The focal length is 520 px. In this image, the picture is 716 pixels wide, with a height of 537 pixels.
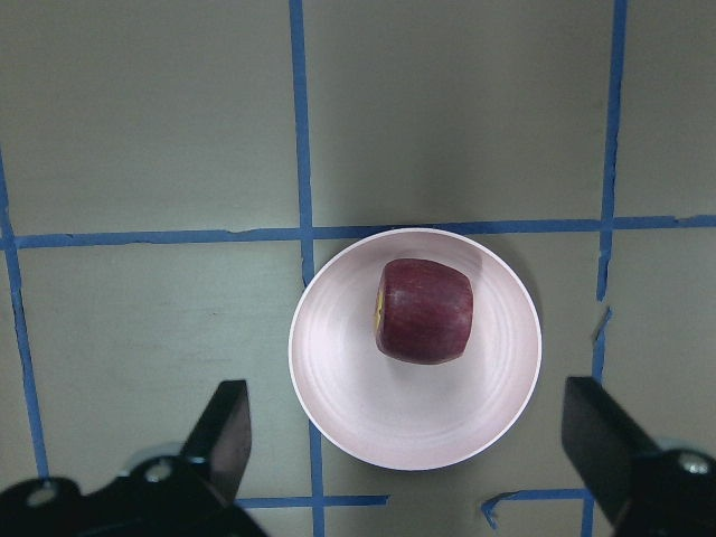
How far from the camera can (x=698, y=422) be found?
0.452 meters

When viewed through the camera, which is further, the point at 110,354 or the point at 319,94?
the point at 110,354

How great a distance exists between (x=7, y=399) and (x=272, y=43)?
1.216 ft

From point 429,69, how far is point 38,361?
0.398m

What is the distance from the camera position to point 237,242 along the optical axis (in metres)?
0.420

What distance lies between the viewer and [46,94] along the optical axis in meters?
0.397

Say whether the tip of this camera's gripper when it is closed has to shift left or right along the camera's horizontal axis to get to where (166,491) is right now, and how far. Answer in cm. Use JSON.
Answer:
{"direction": "left", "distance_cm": 4.7}

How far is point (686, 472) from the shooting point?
3.79 inches

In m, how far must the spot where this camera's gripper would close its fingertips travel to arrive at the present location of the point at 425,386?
0.288

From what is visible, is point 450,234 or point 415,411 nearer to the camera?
point 450,234

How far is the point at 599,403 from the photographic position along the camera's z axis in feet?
0.415

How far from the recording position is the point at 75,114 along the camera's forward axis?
40.0 centimetres

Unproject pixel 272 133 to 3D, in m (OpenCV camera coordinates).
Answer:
(-0.073, -0.103, 0.404)

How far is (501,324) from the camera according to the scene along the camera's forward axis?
42.4 cm

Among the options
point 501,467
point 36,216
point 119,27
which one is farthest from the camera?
point 501,467

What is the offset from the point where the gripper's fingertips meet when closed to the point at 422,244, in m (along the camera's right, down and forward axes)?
(0.031, -0.056, 0.243)

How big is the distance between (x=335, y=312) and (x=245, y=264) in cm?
8.2

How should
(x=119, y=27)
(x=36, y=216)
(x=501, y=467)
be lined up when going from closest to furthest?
1. (x=119, y=27)
2. (x=36, y=216)
3. (x=501, y=467)

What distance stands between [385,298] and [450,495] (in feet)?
0.719

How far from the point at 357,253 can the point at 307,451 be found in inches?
7.30

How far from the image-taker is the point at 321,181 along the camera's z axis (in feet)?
1.351

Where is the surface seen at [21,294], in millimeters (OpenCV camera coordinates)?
(-282, 23, 426)

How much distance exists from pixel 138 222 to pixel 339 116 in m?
0.180

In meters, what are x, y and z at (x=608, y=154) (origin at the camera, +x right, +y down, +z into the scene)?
(0.188, -0.087, 0.409)

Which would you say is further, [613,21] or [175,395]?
[175,395]

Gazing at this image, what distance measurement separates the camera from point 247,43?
0.392 meters

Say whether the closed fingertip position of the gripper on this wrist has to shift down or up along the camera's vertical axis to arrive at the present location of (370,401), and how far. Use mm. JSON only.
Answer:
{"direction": "down", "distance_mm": 74}
